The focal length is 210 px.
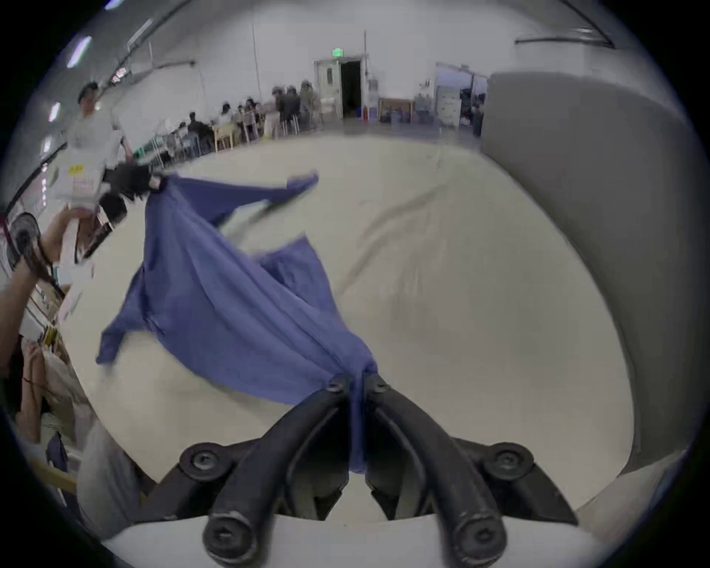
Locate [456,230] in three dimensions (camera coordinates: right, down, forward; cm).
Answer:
(21.1, -11.0, 39.4)

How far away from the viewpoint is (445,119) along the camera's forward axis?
16.297ft

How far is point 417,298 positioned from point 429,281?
41 millimetres

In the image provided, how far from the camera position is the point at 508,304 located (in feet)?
0.901

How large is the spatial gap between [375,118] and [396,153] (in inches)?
234.70

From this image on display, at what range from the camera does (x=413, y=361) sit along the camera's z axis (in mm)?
235

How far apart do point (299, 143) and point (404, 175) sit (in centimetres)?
75.7

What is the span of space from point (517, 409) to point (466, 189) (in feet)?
1.903

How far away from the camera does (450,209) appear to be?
451 mm

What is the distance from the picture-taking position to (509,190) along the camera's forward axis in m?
0.564

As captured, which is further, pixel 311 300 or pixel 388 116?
pixel 388 116

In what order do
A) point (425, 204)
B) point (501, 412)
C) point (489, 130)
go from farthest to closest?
point (489, 130) > point (425, 204) > point (501, 412)

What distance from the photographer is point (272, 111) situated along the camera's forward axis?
10.825ft

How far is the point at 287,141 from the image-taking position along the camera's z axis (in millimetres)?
1079

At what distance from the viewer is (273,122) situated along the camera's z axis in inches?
133.23

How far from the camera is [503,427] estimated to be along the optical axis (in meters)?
0.166

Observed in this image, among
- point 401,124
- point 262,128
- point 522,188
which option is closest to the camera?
point 522,188

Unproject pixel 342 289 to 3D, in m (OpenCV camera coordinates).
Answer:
(-0.018, 0.008, 0.305)

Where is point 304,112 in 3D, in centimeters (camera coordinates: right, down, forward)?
(-116.9, -398.7, 373.2)

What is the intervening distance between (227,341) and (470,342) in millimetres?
320

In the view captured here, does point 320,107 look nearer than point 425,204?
No

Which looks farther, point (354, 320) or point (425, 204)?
point (425, 204)

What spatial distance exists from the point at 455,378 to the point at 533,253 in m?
0.354
